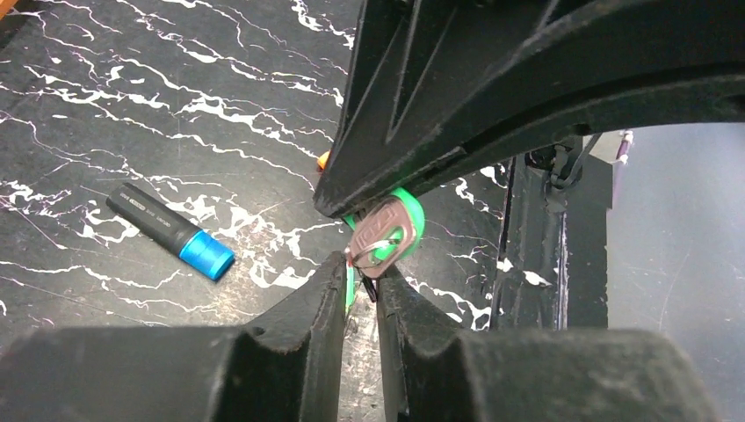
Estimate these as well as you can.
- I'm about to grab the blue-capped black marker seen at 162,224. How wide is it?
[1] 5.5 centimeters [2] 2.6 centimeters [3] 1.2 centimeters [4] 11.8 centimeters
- [2] 2.6 centimeters
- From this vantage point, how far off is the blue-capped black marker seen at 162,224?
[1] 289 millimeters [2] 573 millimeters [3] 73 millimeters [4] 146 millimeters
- [1] 289 millimeters
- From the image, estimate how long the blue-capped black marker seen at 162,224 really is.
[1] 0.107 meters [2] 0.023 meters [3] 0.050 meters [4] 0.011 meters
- [1] 0.107 meters
